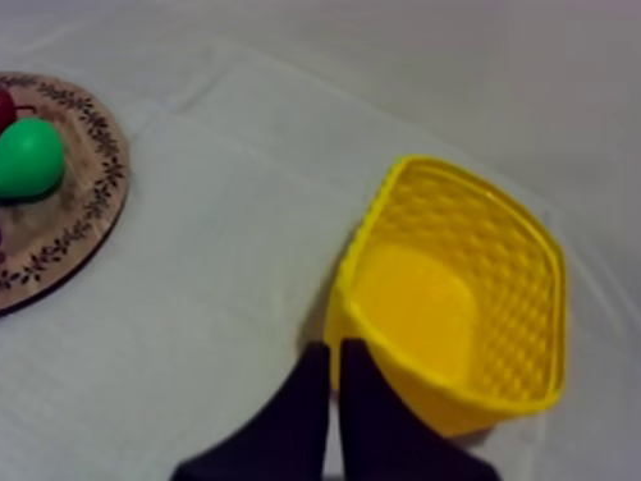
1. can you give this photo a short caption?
gripper reaching toward a yellow basket
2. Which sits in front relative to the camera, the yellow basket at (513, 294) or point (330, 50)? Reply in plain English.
Between the yellow basket at (513, 294) and point (330, 50), the one that comes first in depth is the yellow basket at (513, 294).
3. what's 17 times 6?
102
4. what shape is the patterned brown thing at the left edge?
round, like a plate
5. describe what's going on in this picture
a dark two-fingered gripper points at an empty yellow basket on a pale, whitish surface. off to the left, partly cut off, is a round brown plate with a dark leafy border, holding a shiny green item and a bit of something red.
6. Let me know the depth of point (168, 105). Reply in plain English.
Relative to the camera, point (168, 105) sits at a depth of 506 mm.
